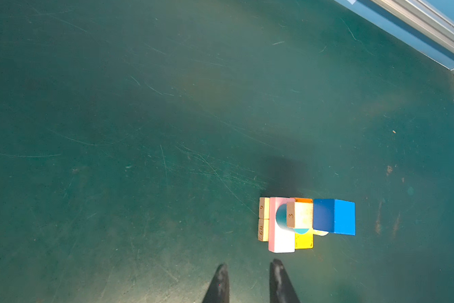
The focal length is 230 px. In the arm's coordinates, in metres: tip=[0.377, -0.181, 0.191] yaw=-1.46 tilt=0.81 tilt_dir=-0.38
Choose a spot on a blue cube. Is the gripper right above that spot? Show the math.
Blue cube: pixel (333, 211)
Where the gripper would land: (173, 223)
Gap right in the image ≈ 0.133 m
Gap up in the image ≈ 0.011 m
Image right, in the arm's axes = (cos(yaw), sin(yaw)) = (cos(-1.46), sin(-1.46)) = (0.111, -0.994)
Image up, in the arm's axes = (-sin(yaw), cos(yaw)) = (0.994, 0.111)
Move = gap right × image right + gap up × image up = 0.133 × (0.111, -0.994) + 0.011 × (0.994, 0.111) = (0.026, -0.131) m
Target = tip + move = (0.377, -0.181) + (0.026, -0.131) = (0.403, -0.312) m
Distance to move = √(0.026² + (-0.131)²) = 0.134 m
Lined up (within 0.02 m)? 0.134 ≥ 0.02, so no
